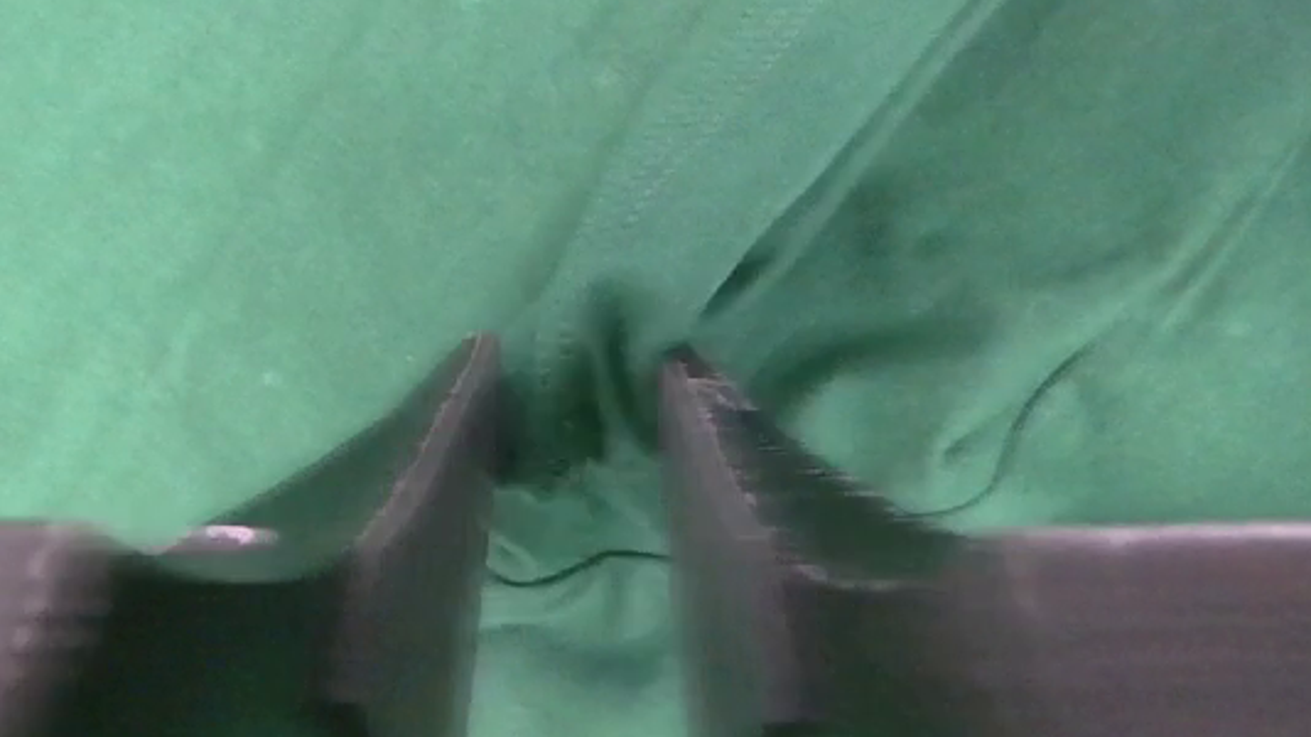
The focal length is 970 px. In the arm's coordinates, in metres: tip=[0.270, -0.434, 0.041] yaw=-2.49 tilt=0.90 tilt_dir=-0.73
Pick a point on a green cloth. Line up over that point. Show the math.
Green cloth: at (860, 15)
Going straight down, the gripper lands at: (596, 346)
Offset right in the picture ~ 0.043 m
Offset up in the picture ~ 0.054 m
Picture right, in the arm's axes = (cos(yaw), sin(yaw)) = (cos(-2.49), sin(-2.49)) = (-0.795, -0.606)
Picture up, in the arm's axes = (-sin(yaw), cos(yaw)) = (0.606, -0.795)
Move = offset right * picture right + offset up * picture up = 0.043 * (-0.795, -0.606) + 0.054 * (0.606, -0.795) = (-0.001, -0.069) m
Goal = tip + move = (0.270, -0.434) + (-0.001, -0.069) = (0.269, -0.503) m
Length of the move = sqrt((-0.001)**2 + (-0.069)**2) = 0.069 m
Lined up before the move (within 0.02 m)? 0.069 >= 0.02, so no
